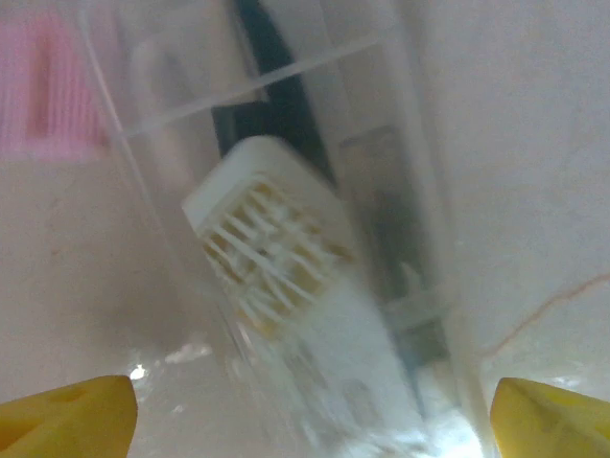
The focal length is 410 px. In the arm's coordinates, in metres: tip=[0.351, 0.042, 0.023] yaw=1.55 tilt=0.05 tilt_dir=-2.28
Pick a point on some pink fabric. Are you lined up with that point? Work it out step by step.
Pink fabric: at (36, 110)
Going straight down, the gripper lands at: (316, 379)
Gap right in the picture ≈ -0.051 m
Gap up in the picture ≈ 0.062 m
Picture right, in the arm's axes = (cos(yaw), sin(yaw)) = (cos(1.55), sin(1.55)) = (0.021, 1.000)
Picture up, in the arm's axes = (-sin(yaw), cos(yaw)) = (-1.000, 0.021)
Move = gap right × picture right + gap up × picture up = -0.051 × (0.021, 1.000) + 0.062 × (-1.000, 0.021) = (-0.063, -0.050) m
Target = tip + move = (0.351, 0.042) + (-0.063, -0.050) = (0.288, -0.008) m
Length of the move = √((-0.063)² + (-0.050)²) = 0.080 m
Lined up (within 0.02 m)? 0.080 ≥ 0.02, so no
